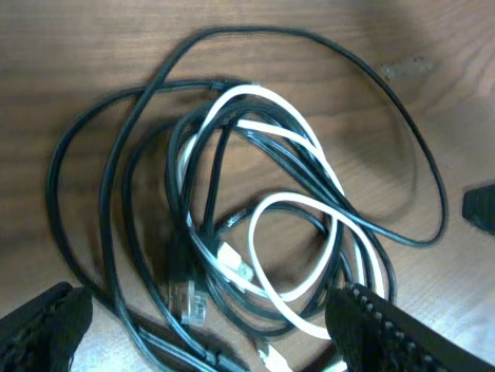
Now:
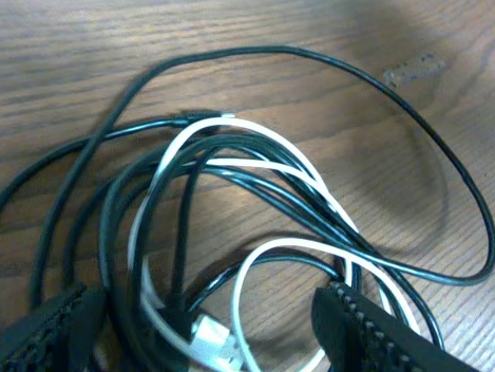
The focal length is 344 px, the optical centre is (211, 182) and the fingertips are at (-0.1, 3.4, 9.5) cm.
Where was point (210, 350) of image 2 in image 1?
[229, 267]
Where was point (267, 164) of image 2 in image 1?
[282, 131]
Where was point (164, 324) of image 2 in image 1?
[198, 246]
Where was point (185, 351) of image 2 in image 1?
[213, 265]
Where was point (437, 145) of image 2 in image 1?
[415, 136]
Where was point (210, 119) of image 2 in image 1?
[243, 87]
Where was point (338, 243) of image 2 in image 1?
[329, 203]
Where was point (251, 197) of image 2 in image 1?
[265, 157]
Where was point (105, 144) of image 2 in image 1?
[155, 96]
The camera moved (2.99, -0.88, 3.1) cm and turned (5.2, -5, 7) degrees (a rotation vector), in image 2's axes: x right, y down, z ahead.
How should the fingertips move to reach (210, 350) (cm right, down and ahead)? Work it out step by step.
Same point in image 1: (229, 267)
Lens distortion: small
Without the rotation = (229, 267) rotated by (-5.2, 5, -7) degrees = (273, 297)
Disparity in x = 273 − 210 = 63 px
Pixels from centre = 273 − 211 = 62 px
Depth = (focal length × move right − pixels from centre × move ahead) ÷ disparity = (344 × 2.99 − 62 × 3.1) ÷ 63 = (1028.56 − 192.2) ÷ 63 = 836.36 ÷ 63 = 13.3 cm
Right of the camera = (x − centre x) × depth ÷ focal length = (210 − 211) × 13.3 ÷ 344 = 0.0 cm
Down from the camera = (y − centre y) × depth ÷ focal length = (350 − 182) × 13.3 ÷ 344 = 6.5 cm
From the fingertips = (right, down, depth) − fingertips = (0.0, 6.5, 13.3) − (-0.1, 3.4, 9.5) = (0.1, 3.1, 3.8) cm
Between the fingers? no
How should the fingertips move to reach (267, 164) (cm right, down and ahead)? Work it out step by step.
Same point in image 1: (282, 131)
Lens distortion: small
Without the rotation = (282, 131) rotated by (-5.2, 5, -7) degrees = (308, 152)
Disparity in x = 308 − 267 = 41 px
Pixels from centre = 308 − 211 = 97 px
Depth = (focal length × move right − pixels from centre × move ahead) ÷ disparity = (344 × 2.99 − 97 × 3.1) ÷ 41 = (1028.56 − 300.7) ÷ 41 = 727.86 ÷ 41 = 17.8 cm
Right of the camera = (x − centre x) × depth ÷ focal length = (267 − 211) × 17.8 ÷ 344 = 2.9 cm
Down from the camera = (y − centre y) × depth ÷ focal length = (164 − 182) × 17.8 ÷ 344 = -0.9 cm
From the fingertips = (right, down, depth) − fingertips = (2.9, -0.9, 17.8) − (-0.1, 3.4, 9.5) = (3.0, -4.3, 8.3) cm
Between the fingers? no
